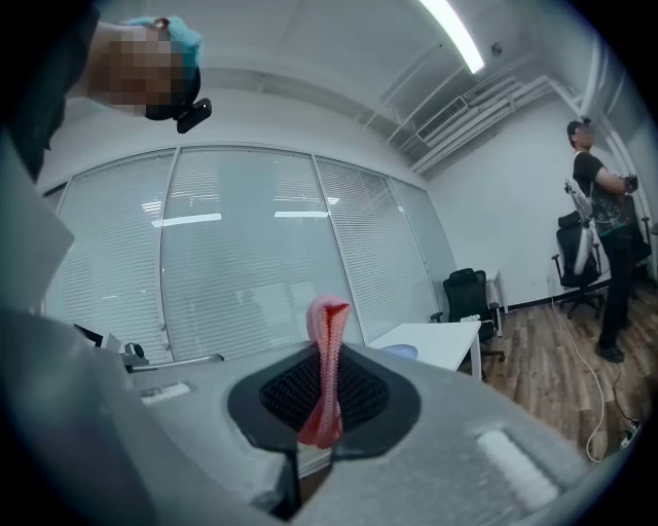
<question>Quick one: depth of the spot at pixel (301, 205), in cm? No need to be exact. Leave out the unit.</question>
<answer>104</answer>
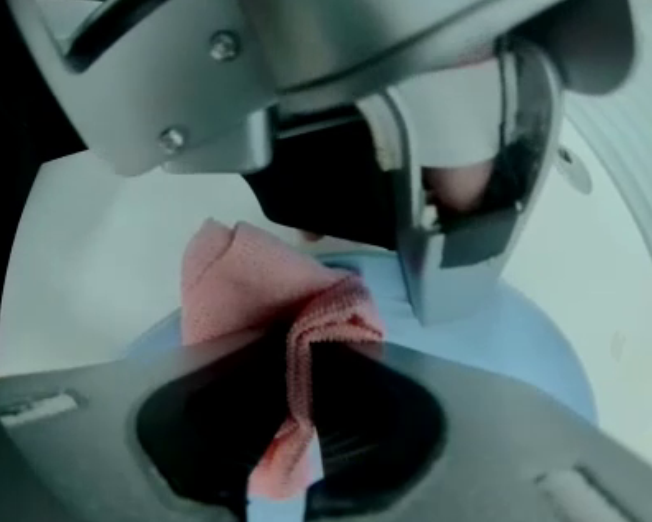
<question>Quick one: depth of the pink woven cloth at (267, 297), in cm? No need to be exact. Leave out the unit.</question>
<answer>10</answer>
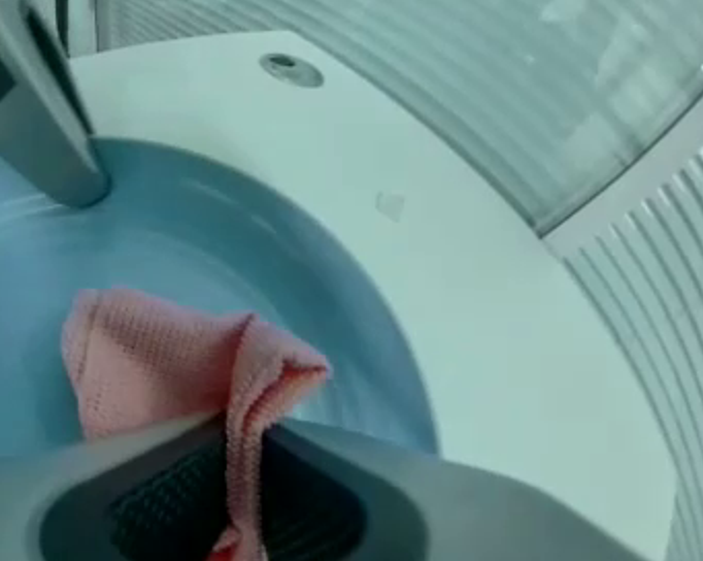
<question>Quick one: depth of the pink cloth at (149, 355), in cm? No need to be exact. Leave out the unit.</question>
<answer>10</answer>
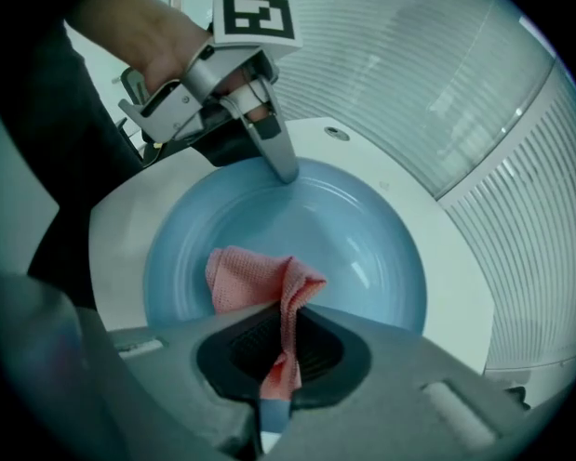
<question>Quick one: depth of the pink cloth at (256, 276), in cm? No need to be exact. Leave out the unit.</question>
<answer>12</answer>
